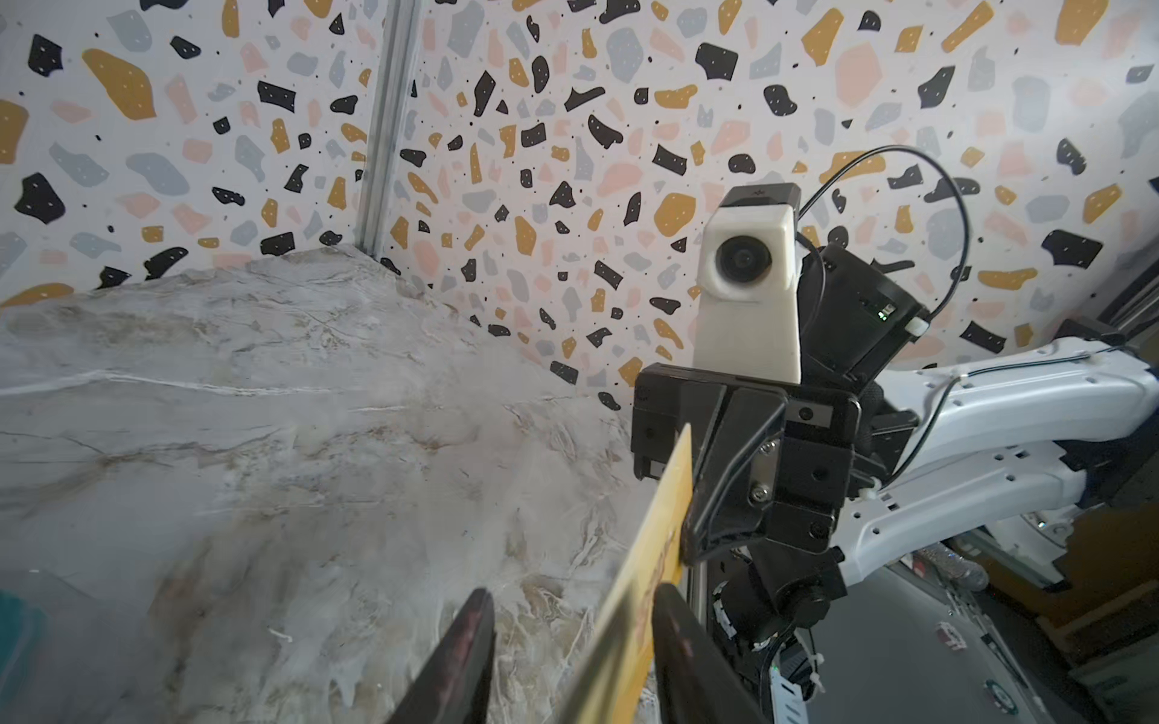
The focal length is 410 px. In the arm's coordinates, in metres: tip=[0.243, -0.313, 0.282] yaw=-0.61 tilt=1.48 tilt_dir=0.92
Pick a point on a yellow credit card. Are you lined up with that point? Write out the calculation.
Yellow credit card: at (613, 672)
Spot straight below the gripper: below the picture
Offset right in the picture ≈ 0.009 m
Offset up in the picture ≈ -0.011 m, ignoring height (the point only appears above the landing spot because of the viewpoint)
Picture right, in the arm's axes = (cos(yaw), sin(yaw)) = (cos(-0.61), sin(-0.61)) = (0.820, -0.573)
Picture up, in the arm's axes = (-sin(yaw), cos(yaw)) = (0.573, 0.820)
Move = offset right · picture right + offset up · picture up = 0.009 · (0.820, -0.573) + (-0.011) · (0.573, 0.820) = (0.001, -0.014) m
Goal = tip + move = (0.243, -0.313) + (0.001, -0.014) = (0.244, -0.327) m
Length of the move = √(0.001² + (-0.014)²) = 0.014 m
Lined up (within 0.02 m)? 0.014 < 0.02, so yes
